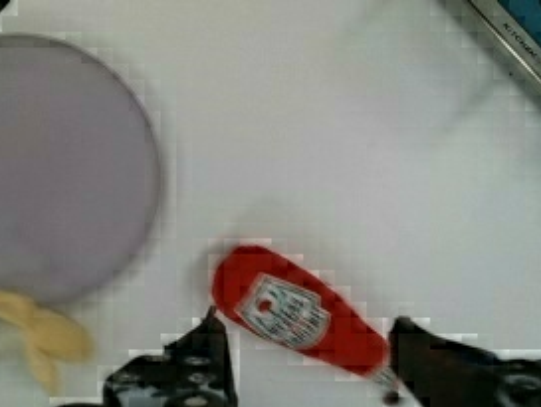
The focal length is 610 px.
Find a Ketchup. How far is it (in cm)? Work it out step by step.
Location: (298, 318)
Opposite edges: (294, 350), (327, 284)
Apparent size = √((327 - 294)² + (350 - 284)²) = 74 px
True size ≈ 6.7 cm
Depth = focal length · true size / apparent size = 610 · 6.7 / 74 = 55.2 cm
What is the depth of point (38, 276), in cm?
54.7
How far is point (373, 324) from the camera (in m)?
0.575
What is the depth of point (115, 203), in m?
0.552
